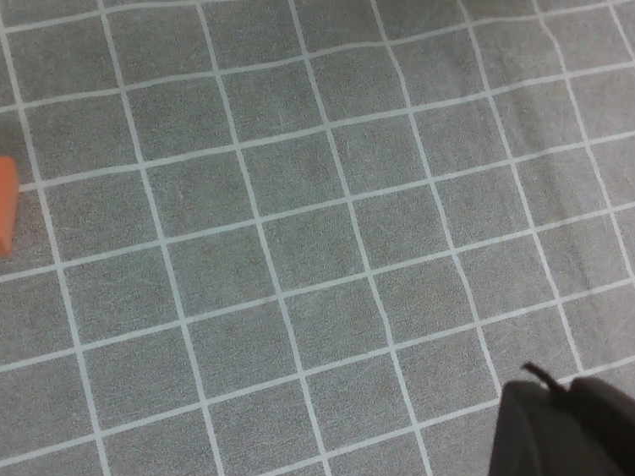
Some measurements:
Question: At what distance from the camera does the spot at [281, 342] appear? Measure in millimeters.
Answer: 363

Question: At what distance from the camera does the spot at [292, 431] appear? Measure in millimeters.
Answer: 354

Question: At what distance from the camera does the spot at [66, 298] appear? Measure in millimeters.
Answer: 338

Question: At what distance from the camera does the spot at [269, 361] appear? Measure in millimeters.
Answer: 359

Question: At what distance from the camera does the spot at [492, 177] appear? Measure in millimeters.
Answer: 423

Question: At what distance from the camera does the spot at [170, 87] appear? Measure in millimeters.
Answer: 377

